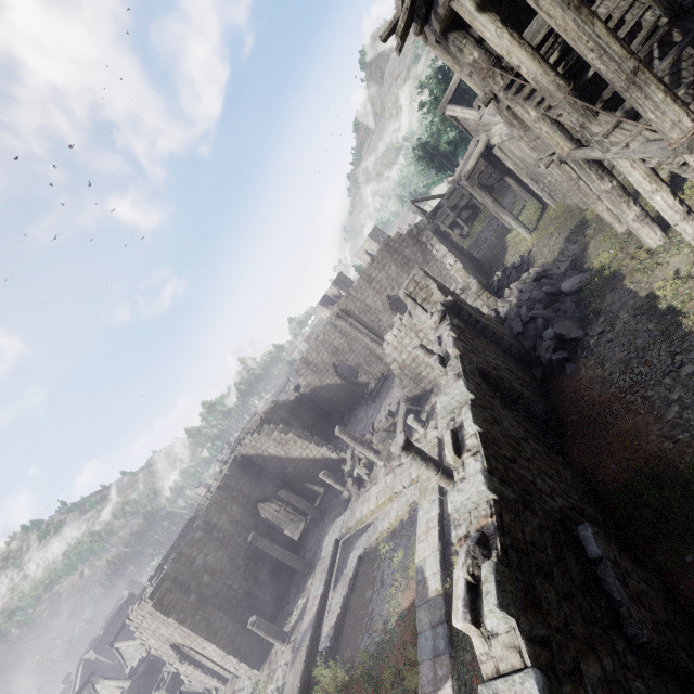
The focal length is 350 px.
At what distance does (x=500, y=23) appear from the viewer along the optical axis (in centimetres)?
714

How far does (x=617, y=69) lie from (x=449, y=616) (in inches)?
502

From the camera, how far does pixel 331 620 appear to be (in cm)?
1543

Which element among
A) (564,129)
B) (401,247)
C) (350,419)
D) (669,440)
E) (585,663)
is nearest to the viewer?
(585,663)

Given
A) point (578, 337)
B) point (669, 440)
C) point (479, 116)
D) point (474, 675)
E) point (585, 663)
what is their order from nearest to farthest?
point (585, 663) < point (669, 440) < point (474, 675) < point (578, 337) < point (479, 116)

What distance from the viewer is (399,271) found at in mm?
27156

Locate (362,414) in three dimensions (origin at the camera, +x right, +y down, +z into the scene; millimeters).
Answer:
(1323, 5701, 29188)

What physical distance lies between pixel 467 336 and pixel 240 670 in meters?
20.8

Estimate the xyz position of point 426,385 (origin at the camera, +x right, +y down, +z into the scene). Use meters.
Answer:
(4.64, 2.24, 20.22)

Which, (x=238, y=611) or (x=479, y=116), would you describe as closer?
(x=479, y=116)

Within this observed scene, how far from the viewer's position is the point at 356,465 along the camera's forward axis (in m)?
21.6

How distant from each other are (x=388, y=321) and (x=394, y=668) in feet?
73.0

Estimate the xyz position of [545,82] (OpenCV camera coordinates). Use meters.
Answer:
(4.25, -5.64, 7.41)

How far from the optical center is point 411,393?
67.8 ft

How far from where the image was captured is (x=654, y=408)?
25.8ft

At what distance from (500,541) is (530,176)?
2041 cm

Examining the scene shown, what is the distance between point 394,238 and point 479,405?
21.1 meters

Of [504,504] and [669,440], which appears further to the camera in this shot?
[669,440]

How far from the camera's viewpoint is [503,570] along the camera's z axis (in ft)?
13.6

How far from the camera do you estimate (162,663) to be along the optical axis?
1179 inches

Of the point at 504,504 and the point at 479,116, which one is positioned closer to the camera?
the point at 504,504

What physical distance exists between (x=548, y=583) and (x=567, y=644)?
25.4 inches

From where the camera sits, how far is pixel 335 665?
13.3 meters
